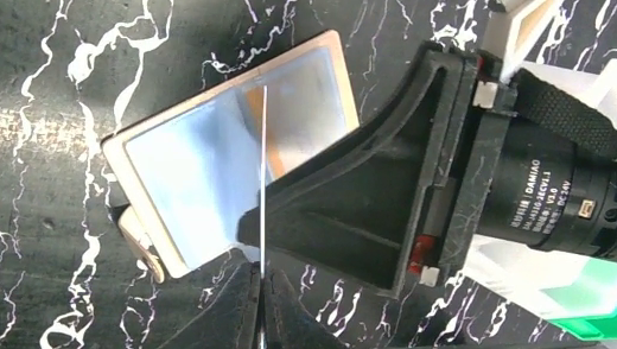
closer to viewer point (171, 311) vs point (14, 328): point (14, 328)
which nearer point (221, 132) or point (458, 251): point (458, 251)
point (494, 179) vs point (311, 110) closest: point (494, 179)
